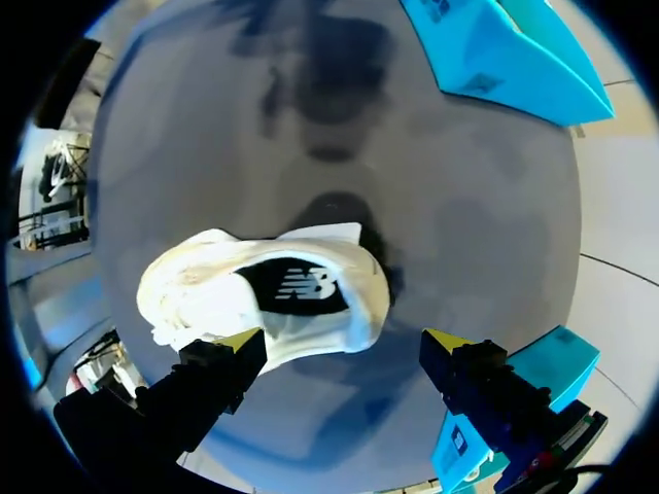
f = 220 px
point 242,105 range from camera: 18.3 centimeters
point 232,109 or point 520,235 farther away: point 520,235
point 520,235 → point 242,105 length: 38.7 centimeters
